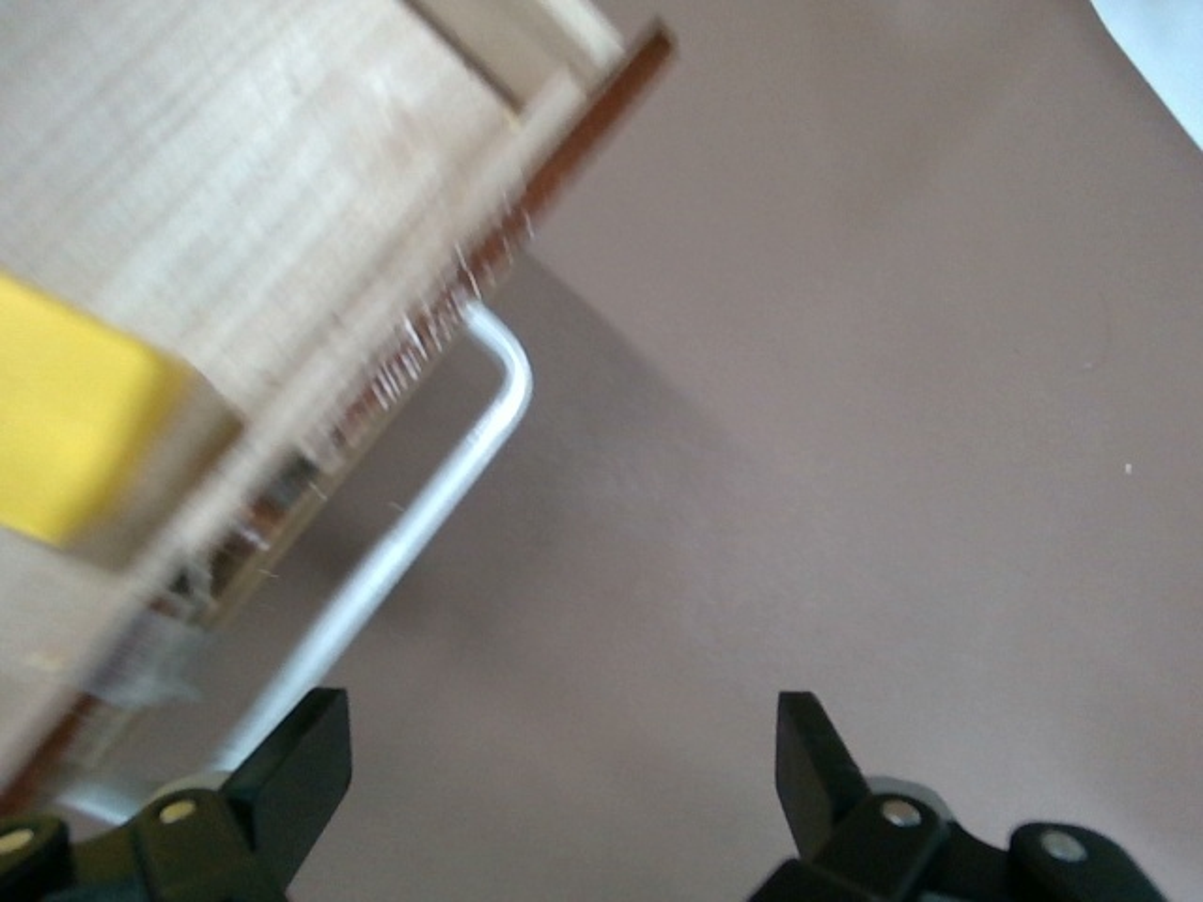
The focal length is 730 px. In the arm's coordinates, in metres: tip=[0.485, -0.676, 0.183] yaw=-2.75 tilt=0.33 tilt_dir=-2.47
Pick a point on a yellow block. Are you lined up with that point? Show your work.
Yellow block: at (89, 393)
Where the gripper would land: (460, 593)
Offset right in the picture: about -0.099 m
Offset up in the picture: about 0.079 m
Picture right, in the arm's axes = (cos(yaw), sin(yaw)) = (cos(-2.75), sin(-2.75)) = (-0.924, -0.382)
Picture up, in the arm's axes = (-sin(yaw), cos(yaw)) = (0.382, -0.924)
Move = offset right * picture right + offset up * picture up = -0.099 * (-0.924, -0.382) + 0.079 * (0.382, -0.924) = (0.122, -0.035) m
Goal = tip + move = (0.485, -0.676) + (0.122, -0.035) = (0.607, -0.711) m
Distance to move = sqrt(0.122^2 + (-0.035)^2) = 0.127 m
Lined up (within 0.02 m)? 0.127 >= 0.02, so no
